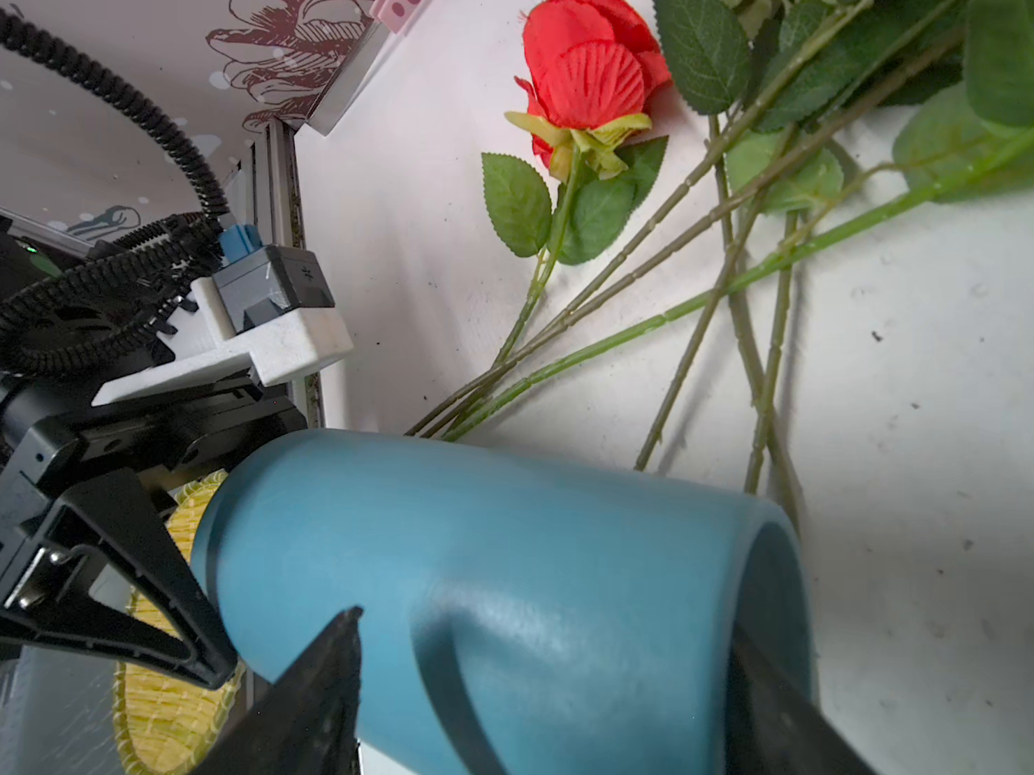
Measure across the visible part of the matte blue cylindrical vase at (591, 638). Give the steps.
True span ≈ 19.8 cm
Opposite edges: (197, 575), (809, 674)
Apparent span = √((809 - 197)² + (674 - 575)²) = 620 px
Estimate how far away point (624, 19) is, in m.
0.21
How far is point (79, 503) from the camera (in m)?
0.15
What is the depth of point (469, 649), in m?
0.09
